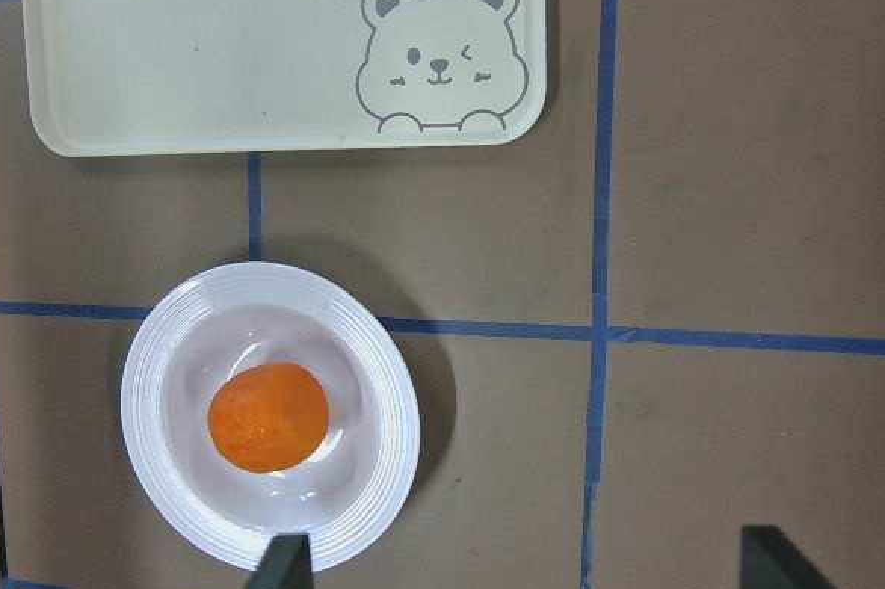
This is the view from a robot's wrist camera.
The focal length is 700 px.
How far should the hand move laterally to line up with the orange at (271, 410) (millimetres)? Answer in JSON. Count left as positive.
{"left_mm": 138}
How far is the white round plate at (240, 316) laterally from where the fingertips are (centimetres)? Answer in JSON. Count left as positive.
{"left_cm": 17.2}
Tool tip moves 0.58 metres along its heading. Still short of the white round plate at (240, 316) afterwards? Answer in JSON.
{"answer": false}
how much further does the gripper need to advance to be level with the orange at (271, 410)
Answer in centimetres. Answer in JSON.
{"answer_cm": 28.0}
